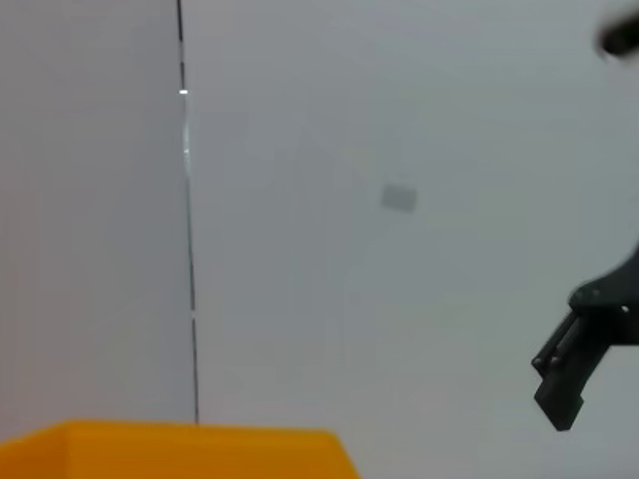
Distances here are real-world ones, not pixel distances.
> Give an estimate of the distance between the spot at pixel 531,444 and the spot at pixel 210,383. Roughly is fine.
0.30 m
> What's the depth to the spot at pixel 550,37? Roughly is fine.
0.78 m
> Tell me how far into the scene the spot at pixel 15,184 sits, measured from the camera. Roughly is fine.
0.68 m
> For the log: distance between the spot at pixel 550,37 and the spot at pixel 543,146? Roughly is fine.
0.09 m
> Estimate the camera's range to the spot at pixel 554,254. Roughly is fine.
0.79 m
